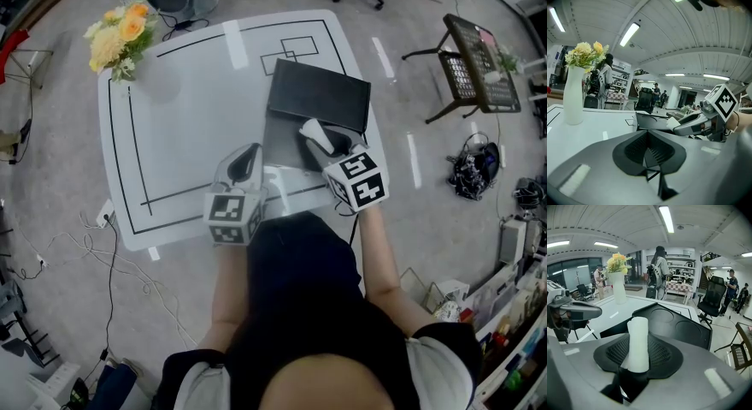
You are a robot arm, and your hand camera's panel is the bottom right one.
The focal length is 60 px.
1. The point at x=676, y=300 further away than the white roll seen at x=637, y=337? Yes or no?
yes
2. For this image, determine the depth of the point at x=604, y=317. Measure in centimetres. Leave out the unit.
28.4
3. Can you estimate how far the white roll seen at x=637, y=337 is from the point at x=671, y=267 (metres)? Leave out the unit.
3.577
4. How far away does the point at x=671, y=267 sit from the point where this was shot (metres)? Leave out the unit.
2.759
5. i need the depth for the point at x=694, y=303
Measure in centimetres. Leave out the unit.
234.3
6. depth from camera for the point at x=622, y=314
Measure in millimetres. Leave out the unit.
327
